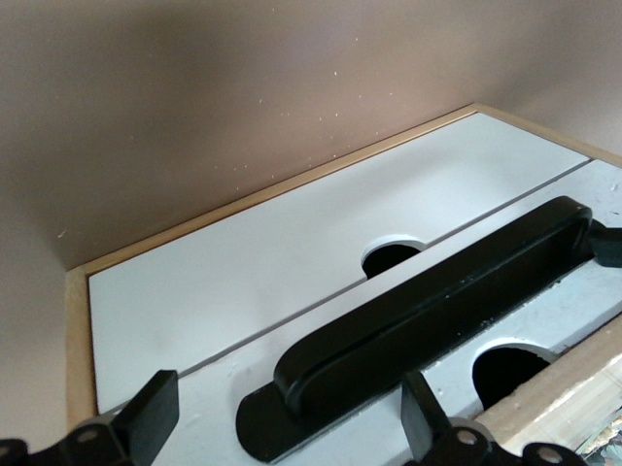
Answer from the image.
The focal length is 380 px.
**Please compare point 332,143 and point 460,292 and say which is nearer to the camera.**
point 460,292

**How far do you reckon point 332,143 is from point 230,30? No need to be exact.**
11 centimetres

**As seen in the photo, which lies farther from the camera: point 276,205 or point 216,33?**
point 276,205

